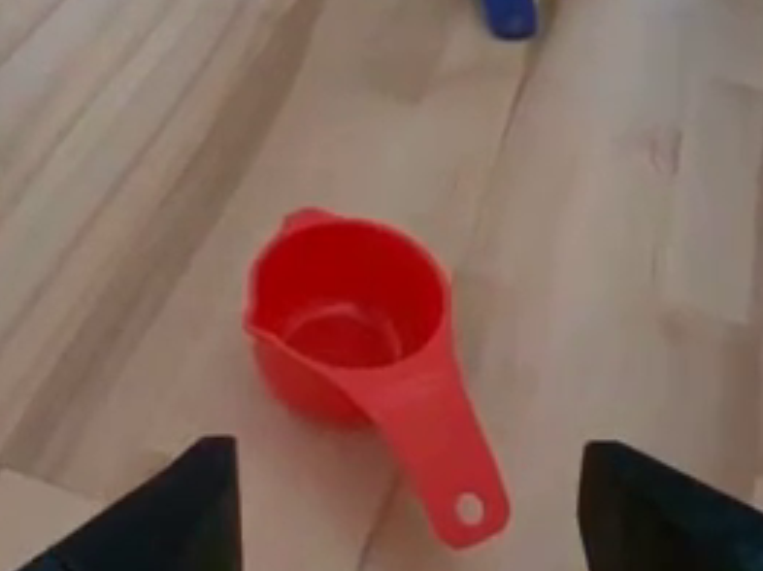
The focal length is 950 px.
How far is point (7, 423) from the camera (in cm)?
36.0
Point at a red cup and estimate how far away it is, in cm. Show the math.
Location: (350, 292)
Endpoints: (288, 405), (454, 359)
Size in the image = √((454 − 288)² + (405 − 359)²) = 172 px
True size ≈ 6.7 cm
Distance = focal length × true size / size in the image = 950 × 6.7 / 172 = 37.0 cm
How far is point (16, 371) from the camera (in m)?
0.38
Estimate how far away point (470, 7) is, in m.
0.57
